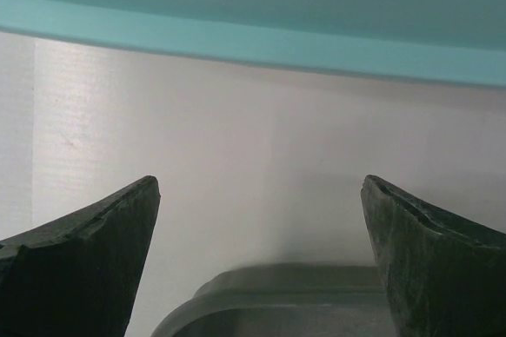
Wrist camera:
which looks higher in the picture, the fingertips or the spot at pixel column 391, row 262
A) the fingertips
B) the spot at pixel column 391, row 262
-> A) the fingertips
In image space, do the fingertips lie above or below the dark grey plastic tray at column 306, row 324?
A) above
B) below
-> A) above
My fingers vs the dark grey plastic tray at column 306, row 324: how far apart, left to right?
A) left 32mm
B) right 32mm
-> B) right 32mm
